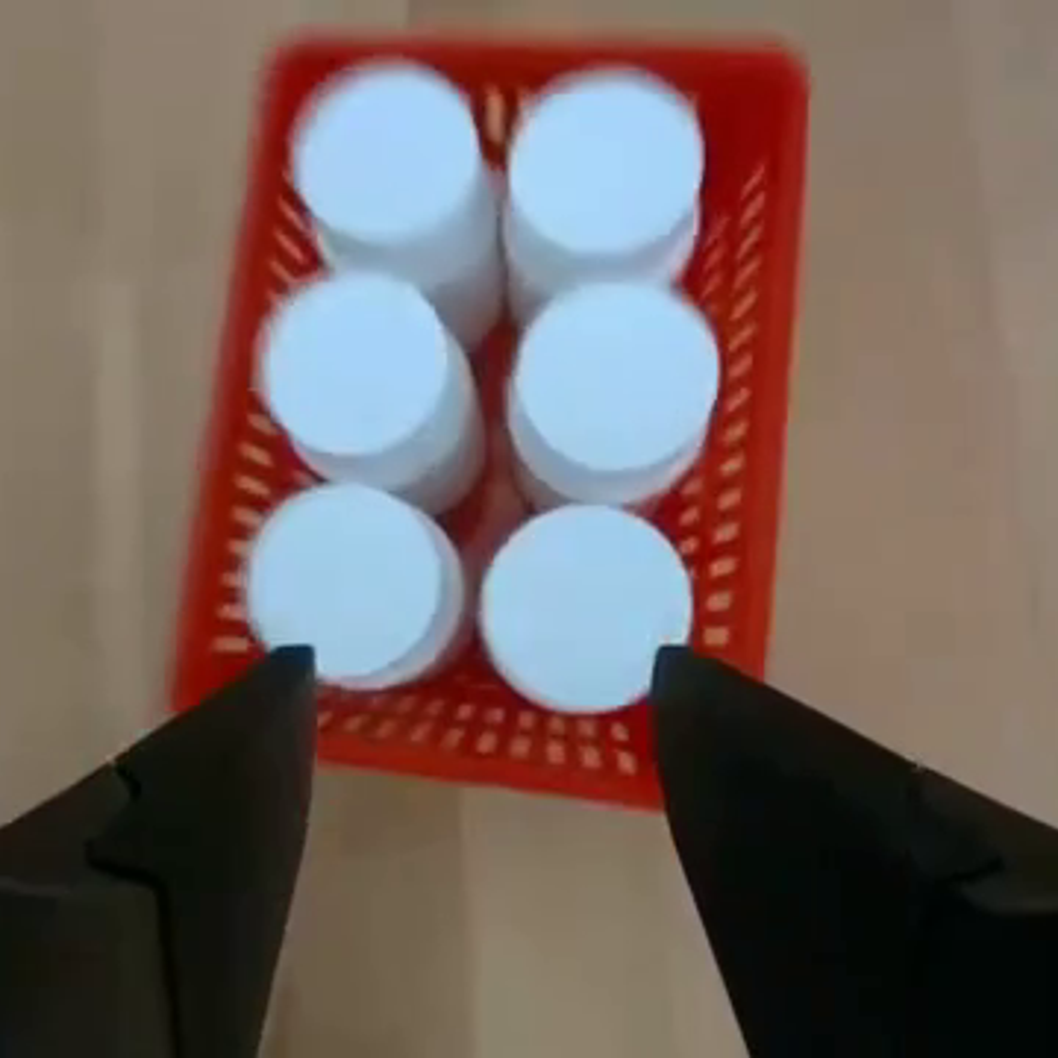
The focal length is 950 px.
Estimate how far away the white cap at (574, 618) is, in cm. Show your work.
True size ~ 3.6 cm
Edge pixels: (518, 692), (647, 524)
Size in the image = sqrt((647 - 518)**2 + (692 - 524)**2) = 212 px
Depth = focal length * true size / size in the image = 950 * 3.6 / 212 = 16.1 cm
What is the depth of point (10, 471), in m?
0.26
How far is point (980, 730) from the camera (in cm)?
21.6
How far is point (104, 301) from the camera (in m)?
0.27
